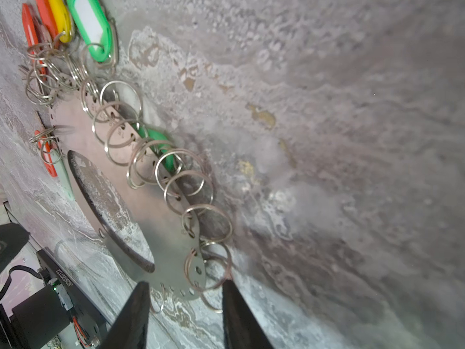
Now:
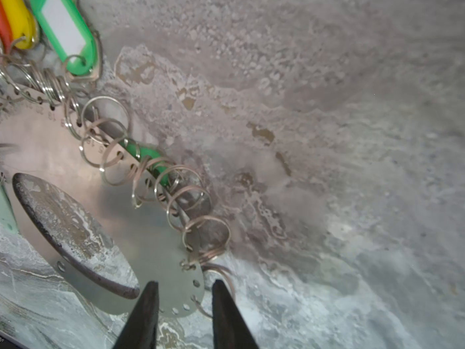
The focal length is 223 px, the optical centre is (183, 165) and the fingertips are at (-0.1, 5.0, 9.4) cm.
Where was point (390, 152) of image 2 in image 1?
[434, 143]
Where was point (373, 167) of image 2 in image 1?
[407, 163]
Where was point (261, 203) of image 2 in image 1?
[263, 197]
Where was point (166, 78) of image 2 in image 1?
[169, 59]
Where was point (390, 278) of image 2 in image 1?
[431, 317]
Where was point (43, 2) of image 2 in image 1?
out of view
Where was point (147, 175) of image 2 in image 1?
[154, 158]
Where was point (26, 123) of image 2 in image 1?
[71, 107]
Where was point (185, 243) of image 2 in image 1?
[185, 229]
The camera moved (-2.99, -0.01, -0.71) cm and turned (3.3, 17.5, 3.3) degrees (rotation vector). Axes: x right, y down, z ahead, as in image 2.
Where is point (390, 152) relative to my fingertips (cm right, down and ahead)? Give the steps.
Match in image 1: (434, 143)
Lens distortion: small
Corrected for the turn = (434, 143) rotated by (-3.3, -17.5, -3.3) degrees = (315, 150)
Disparity in x = 315 - 390 = -75 px
Pixels from centre = 315 - 183 = 132 px
Depth = (focal length × move right - pixels from centre × move ahead) / disparity = (223 × (-2.99) - 132 × (-0.71)) / (-75) = (-666.77 - (-93.72)) / (-75) = -573.05 / (-75) = 7.6 cm
Right of the camera = (x - centre x) × depth / focal length = (390 - 183) × 7.6 / 223 = 7.1 cm
Down from the camera = (y - centre y) × depth / focal length = (152 - 165) × 7.6 / 223 = -0.4 cm
Offset = (right, down, depth) - fingertips = (7.1, -0.4, 7.6) - (-0.1, 5.0, 9.4) = (7.2, -5.4, -1.8) cm
Between the fingers? no
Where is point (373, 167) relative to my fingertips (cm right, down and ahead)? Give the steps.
Match in image 1: (407, 163)
Lens distortion: small
Corrected for the turn = (407, 163) rotated by (-3.3, -17.5, -3.3) degrees = (300, 166)
Disparity in x = 300 - 373 = -73 px
Pixels from centre = 300 - 183 = 117 px
Depth = (focal length × move right - pixels from centre × move ahead) / disparity = (223 × (-2.99) - 117 × (-0.71)) / (-73) = (-666.77 - (-83.07)) / (-73) = -583.7 / (-73) = 8.0 cm
Right of the camera = (x - centre x) × depth / focal length = (373 - 183) × 8.0 / 223 = 6.8 cm
Down from the camera = (y - centre y) × depth / focal length = (167 - 165) × 8.0 / 223 = 0.1 cm
Offset = (right, down, depth) - fingertips = (6.8, 0.1, 8.0) - (-0.1, 5.0, 9.4) = (6.9, -4.9, -1.4) cm
Between the fingers? no
